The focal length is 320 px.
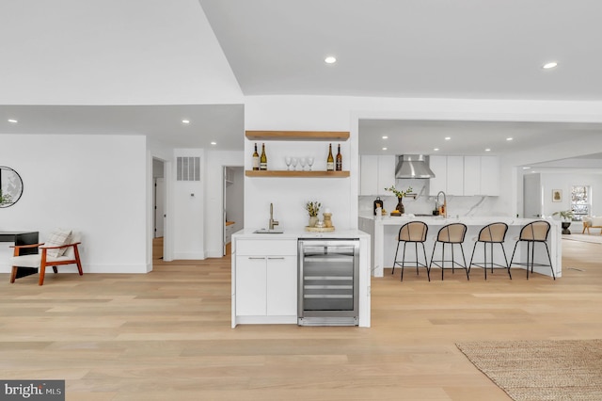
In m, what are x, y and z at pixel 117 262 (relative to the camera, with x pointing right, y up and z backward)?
(-3.15, -1.06, -5.54)

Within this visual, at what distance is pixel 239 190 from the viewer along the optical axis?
9789 mm

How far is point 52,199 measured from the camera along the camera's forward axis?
218 inches

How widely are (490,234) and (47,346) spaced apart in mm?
5740

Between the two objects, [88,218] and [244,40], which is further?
[88,218]

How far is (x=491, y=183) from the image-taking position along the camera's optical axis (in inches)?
310

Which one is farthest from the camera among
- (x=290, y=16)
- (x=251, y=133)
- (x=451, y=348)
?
(x=251, y=133)

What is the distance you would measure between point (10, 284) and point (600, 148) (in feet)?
32.0

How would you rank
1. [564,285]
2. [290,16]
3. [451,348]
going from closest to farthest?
[290,16] < [451,348] < [564,285]

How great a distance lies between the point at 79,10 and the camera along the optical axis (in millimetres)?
3568

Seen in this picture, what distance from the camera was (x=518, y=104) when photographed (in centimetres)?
387

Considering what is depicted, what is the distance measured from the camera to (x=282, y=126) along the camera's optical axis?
3713 millimetres

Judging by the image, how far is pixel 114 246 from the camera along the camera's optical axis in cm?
555

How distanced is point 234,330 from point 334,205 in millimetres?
1700

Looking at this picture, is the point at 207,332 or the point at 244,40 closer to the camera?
the point at 244,40

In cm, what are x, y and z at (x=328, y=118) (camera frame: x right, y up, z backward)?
(32, 95, -373)

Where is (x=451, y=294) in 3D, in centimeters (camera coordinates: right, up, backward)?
(199, -124, -427)

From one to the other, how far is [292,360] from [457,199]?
7.07 m

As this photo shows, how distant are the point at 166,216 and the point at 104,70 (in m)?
3.49

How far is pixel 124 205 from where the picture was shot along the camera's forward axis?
5547 mm

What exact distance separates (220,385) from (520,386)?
202cm

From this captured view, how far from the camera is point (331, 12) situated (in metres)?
2.17

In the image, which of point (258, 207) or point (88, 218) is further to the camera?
point (88, 218)
